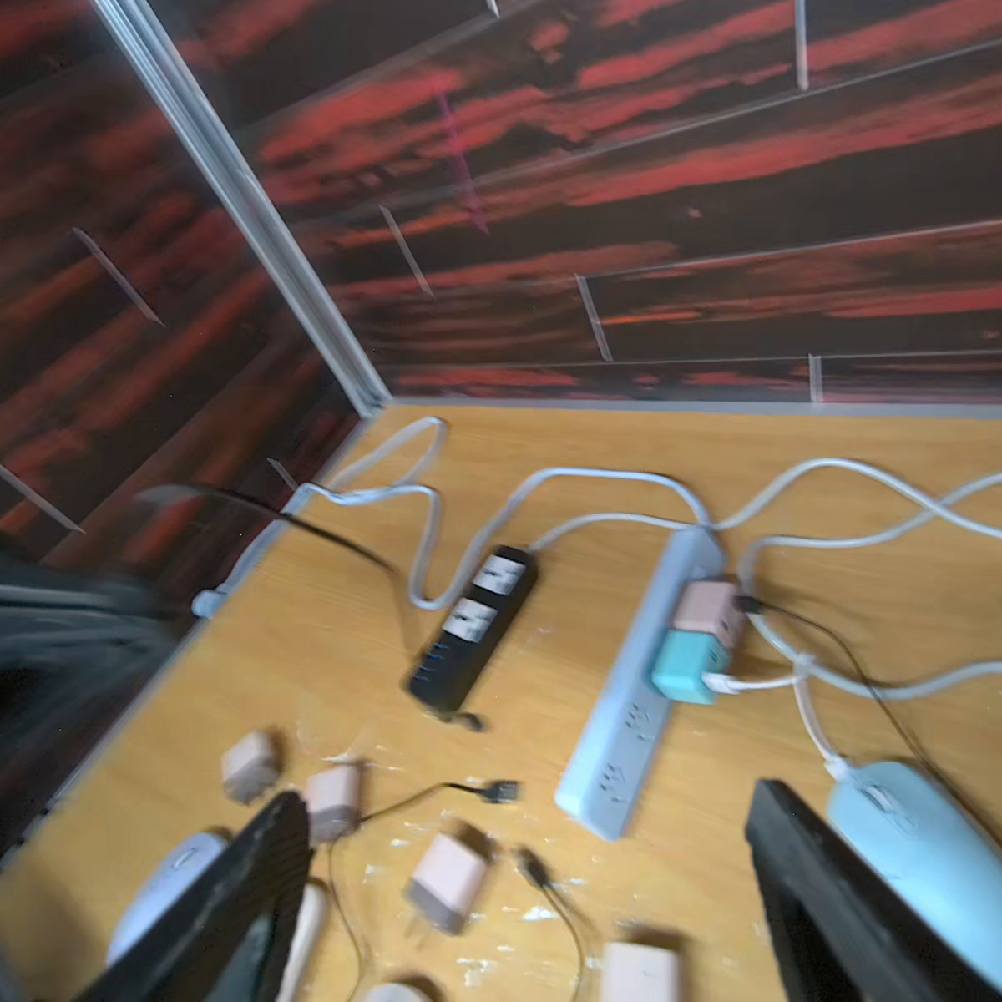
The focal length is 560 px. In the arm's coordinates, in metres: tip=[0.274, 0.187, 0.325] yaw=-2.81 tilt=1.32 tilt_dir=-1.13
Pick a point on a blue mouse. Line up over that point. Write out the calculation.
Blue mouse: pixel (899, 819)
Going straight down, the gripper lands: below the image
Gap right in the image ~ 0.111 m
Gap up in the image ~ 0.081 m
Image right, in the arm's axes = (cos(yaw), sin(yaw)) = (cos(-2.81), sin(-2.81)) = (-0.946, -0.326)
Image up, in the arm's axes = (-sin(yaw), cos(yaw)) = (0.326, -0.946)
Move = gap right * image right + gap up * image up = 0.111 * (-0.946, -0.326) + 0.081 * (0.326, -0.946) = (-0.079, -0.113) m
Goal = tip + move = (0.274, 0.187) + (-0.079, -0.113) = (0.195, 0.074) m
Distance to move = sqrt((-0.079)**2 + (-0.113)**2) = 0.138 m
Lined up already (within 0.02 m)? 0.138 >= 0.02, so no
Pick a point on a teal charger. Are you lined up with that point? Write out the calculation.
Teal charger: pixel (693, 655)
Going straight down, the gripper lands: below the image
Gap right in the image ~ 0.026 m
Gap up in the image ~ 0.178 m
Image right, in the arm's axes = (cos(yaw), sin(yaw)) = (cos(-2.81), sin(-2.81)) = (-0.946, -0.326)
Image up, in the arm's axes = (-sin(yaw), cos(yaw)) = (0.326, -0.946)
Move = gap right * image right + gap up * image up = 0.026 * (-0.946, -0.326) + 0.178 * (0.326, -0.946) = (0.033, -0.177) m
Goal = tip + move = (0.274, 0.187) + (0.033, -0.177) = (0.307, 0.010) m
Distance to move = sqrt(0.033**2 + (-0.177)**2) = 0.180 m
Lined up (within 0.02 m)? 0.180 >= 0.02, so no
